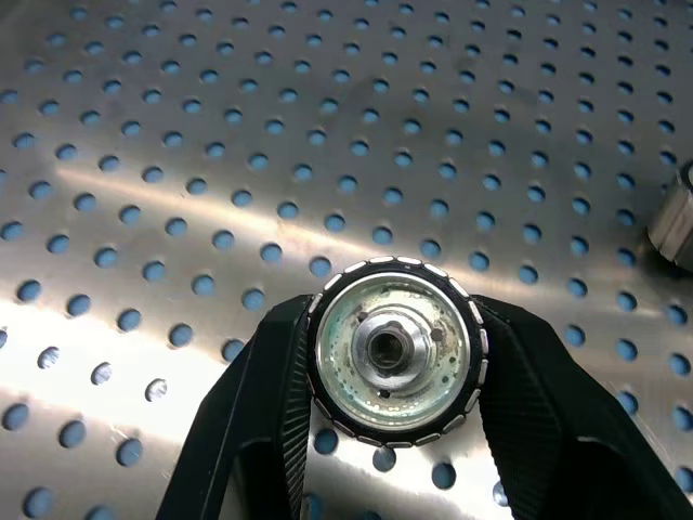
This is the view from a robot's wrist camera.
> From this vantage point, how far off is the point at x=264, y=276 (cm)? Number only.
14.4
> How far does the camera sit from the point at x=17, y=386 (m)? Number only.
0.124
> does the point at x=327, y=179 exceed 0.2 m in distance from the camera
no
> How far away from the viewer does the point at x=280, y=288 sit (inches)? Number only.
5.6
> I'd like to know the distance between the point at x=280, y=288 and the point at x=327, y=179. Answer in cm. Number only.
4.7
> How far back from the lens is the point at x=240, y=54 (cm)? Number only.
18.9
